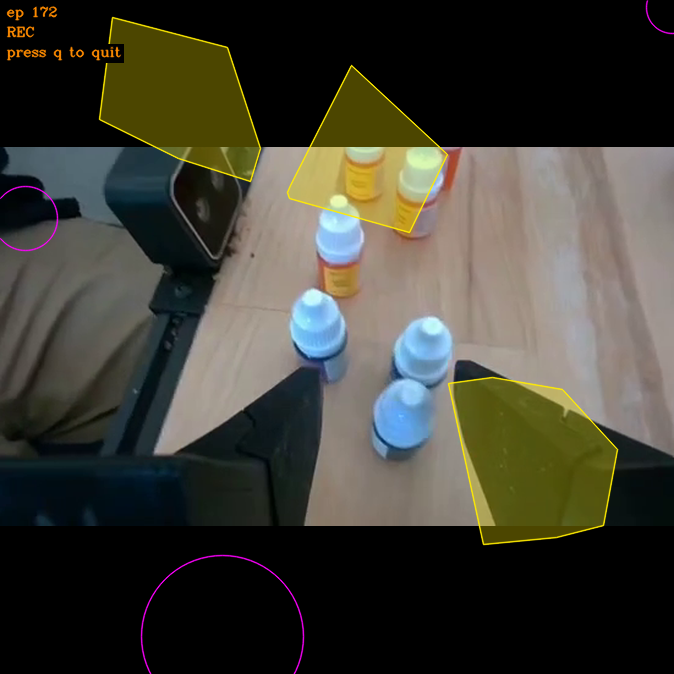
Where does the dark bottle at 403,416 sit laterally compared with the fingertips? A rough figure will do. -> 3 millimeters to the right.
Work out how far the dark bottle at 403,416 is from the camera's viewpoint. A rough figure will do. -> 108 millimeters.
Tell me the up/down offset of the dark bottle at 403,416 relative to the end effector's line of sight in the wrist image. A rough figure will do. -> 10 millimeters down.
